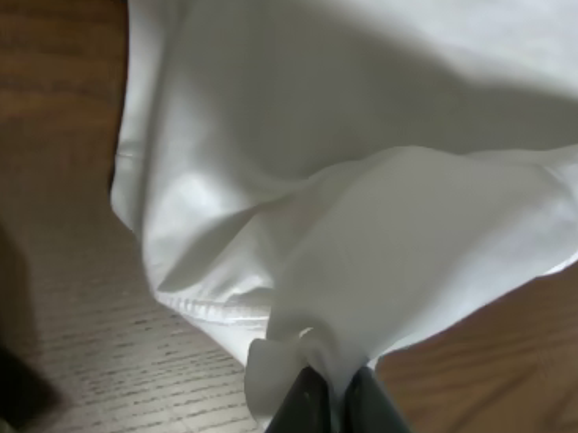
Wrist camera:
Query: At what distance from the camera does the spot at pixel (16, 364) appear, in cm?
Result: 22.6 centimetres.
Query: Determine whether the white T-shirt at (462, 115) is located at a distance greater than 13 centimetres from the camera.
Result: Yep.
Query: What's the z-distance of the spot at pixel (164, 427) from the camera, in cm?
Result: 25.1 centimetres.
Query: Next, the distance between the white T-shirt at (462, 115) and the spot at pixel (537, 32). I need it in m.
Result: 0.067 metres.
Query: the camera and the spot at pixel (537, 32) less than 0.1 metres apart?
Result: Nope.
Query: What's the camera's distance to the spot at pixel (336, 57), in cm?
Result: 24.8 centimetres.
